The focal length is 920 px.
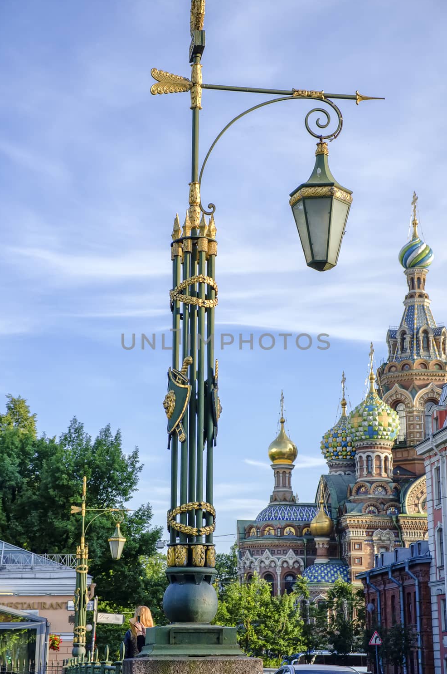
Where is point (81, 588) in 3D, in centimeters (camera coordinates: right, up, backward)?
(-398, -702, -2584)

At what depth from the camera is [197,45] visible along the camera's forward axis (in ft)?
25.3

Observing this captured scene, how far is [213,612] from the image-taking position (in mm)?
6726

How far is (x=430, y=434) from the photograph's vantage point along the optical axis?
4155 cm

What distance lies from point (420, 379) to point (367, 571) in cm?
2916

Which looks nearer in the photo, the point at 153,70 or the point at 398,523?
the point at 153,70

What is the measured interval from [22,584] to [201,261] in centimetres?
2947

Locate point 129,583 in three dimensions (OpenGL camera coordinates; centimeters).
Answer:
(-443, -1168, -4369)

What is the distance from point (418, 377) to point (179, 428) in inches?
2944

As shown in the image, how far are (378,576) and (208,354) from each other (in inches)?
1888

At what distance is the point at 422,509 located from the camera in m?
71.6

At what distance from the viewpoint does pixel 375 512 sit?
72.0 m

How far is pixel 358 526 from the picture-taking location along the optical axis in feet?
234

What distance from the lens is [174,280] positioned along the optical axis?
762cm

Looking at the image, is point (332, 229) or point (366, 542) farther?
point (366, 542)

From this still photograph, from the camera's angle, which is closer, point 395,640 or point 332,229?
point 332,229

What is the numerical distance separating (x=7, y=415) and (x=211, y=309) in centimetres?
5325

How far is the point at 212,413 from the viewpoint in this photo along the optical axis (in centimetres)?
727

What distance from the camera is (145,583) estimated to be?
1723 inches

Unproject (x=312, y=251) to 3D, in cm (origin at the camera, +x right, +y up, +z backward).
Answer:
(66, 64, -688)

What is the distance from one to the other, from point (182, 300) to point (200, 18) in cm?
246

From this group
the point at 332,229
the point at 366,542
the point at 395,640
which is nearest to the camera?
the point at 332,229

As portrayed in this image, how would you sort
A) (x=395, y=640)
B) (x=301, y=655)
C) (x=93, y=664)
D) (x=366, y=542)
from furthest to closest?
(x=366, y=542)
(x=395, y=640)
(x=301, y=655)
(x=93, y=664)
